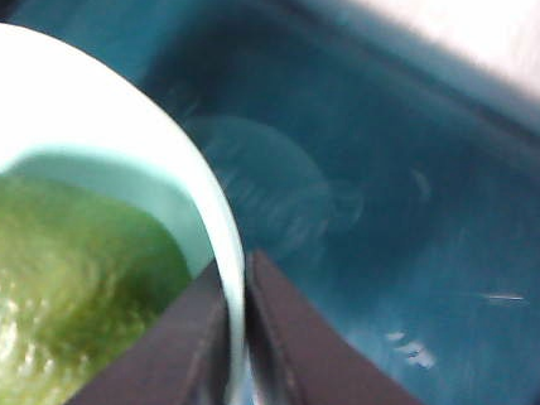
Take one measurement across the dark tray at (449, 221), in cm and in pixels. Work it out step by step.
True size: about 9.3 cm
Edges: (250, 248), (388, 23)
Size in pixels = sqrt((388 - 250)^2 + (248 - 23)^2) = 264 px
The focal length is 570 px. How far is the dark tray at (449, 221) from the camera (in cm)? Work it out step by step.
Depth = focal length * true size / size in pixels = 570 * 9.3 / 264 = 20.1 cm
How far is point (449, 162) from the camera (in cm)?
19.0
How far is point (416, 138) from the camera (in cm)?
19.3
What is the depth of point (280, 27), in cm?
20.7
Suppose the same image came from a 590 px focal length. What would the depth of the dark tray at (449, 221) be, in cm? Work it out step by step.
Depth = focal length * true size / size in pixels = 590 * 9.3 / 264 = 20.8 cm
